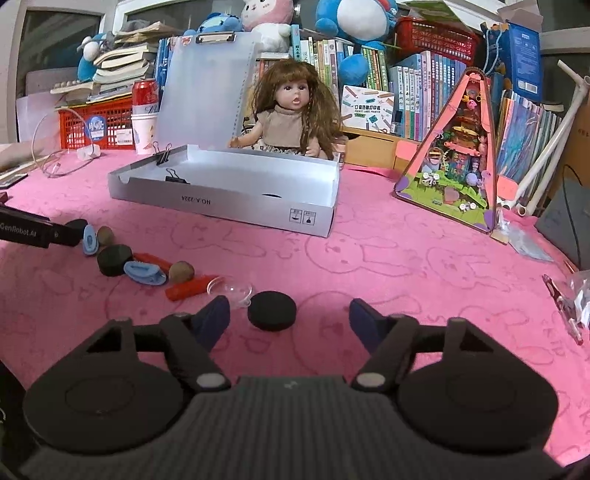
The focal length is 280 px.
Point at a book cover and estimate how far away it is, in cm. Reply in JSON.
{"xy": [365, 109], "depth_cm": 55.9}
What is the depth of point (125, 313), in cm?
16.3
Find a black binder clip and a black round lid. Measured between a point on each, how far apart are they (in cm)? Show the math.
Black binder clip: at (162, 156), depth ≈ 42.7 cm
Black round lid: at (271, 310), depth ≈ 18.0 cm
Offset across the image ≈ 28.1 cm
Depth offset = 42.7 - 18.0 = 24.7 cm
Straight-line distance = sqrt(offset across the image^2 + depth offset^2) = sqrt(28.1^2 + 24.7^2) = 37.4 cm
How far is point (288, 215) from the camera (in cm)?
28.8
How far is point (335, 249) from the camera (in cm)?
27.5
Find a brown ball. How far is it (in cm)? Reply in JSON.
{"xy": [181, 272], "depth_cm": 19.0}
